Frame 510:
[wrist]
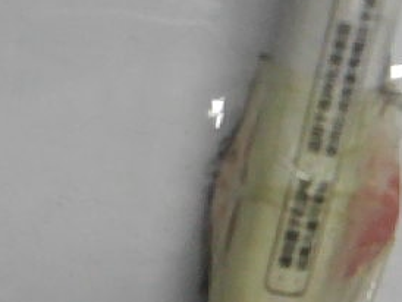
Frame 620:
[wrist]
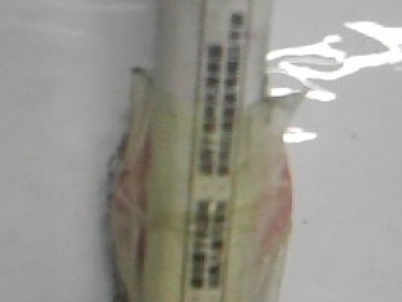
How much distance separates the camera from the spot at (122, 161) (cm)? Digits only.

11.2

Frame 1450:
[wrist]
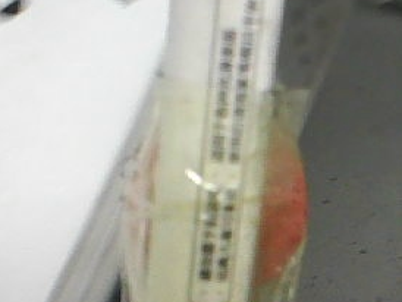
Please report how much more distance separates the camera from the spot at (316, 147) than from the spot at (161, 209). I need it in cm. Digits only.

101.9

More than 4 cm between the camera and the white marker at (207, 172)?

Yes.

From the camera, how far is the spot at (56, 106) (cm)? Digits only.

24.1

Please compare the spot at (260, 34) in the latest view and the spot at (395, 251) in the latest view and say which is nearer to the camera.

spot at (260, 34) in the latest view

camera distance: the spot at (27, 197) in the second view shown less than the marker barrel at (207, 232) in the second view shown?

No.

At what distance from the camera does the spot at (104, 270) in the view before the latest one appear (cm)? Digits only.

12.3

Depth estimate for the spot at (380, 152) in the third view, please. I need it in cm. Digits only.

109.0

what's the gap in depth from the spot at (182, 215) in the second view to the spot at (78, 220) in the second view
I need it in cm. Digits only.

2.5

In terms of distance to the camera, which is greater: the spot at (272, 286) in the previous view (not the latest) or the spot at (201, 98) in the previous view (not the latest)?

spot at (272, 286) in the previous view (not the latest)

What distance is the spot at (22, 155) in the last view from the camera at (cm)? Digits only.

23.5

